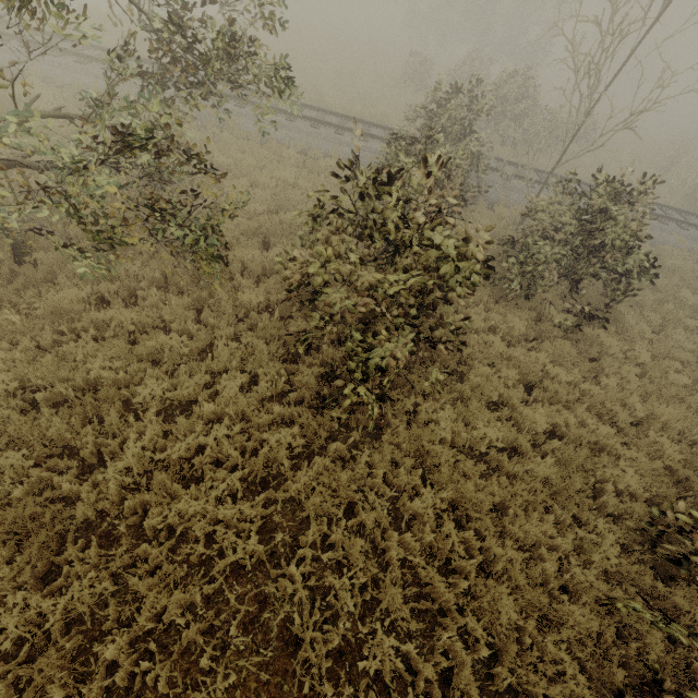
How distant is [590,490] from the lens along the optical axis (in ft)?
20.1

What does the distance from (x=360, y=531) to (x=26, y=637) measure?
384 centimetres

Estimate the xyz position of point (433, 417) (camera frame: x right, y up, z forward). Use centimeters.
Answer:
(152, -123, 627)

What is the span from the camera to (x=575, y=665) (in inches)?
176

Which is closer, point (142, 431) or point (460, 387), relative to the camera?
point (142, 431)

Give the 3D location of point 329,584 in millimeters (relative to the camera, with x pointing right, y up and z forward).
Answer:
(-248, -3049, 4527)

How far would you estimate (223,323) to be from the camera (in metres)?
6.70

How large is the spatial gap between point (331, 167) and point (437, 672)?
13278mm

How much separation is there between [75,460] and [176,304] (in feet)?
10.2

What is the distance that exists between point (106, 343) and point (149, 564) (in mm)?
3561

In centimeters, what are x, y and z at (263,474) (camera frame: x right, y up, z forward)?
(-125, -184, 510)

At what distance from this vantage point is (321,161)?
12.1 metres

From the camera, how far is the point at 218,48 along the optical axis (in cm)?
477

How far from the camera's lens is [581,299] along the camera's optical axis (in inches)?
390

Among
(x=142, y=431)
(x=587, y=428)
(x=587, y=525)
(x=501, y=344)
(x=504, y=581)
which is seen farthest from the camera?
(x=501, y=344)

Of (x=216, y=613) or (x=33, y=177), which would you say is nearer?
(x=216, y=613)

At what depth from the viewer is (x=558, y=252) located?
27.2ft

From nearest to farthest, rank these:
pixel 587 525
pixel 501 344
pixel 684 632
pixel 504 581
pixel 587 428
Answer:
pixel 684 632 < pixel 504 581 < pixel 587 525 < pixel 587 428 < pixel 501 344

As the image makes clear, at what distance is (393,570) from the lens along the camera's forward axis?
4.31 meters

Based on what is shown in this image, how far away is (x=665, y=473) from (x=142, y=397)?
9340 mm

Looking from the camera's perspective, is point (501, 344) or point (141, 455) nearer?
point (141, 455)

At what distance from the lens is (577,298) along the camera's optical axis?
392 inches
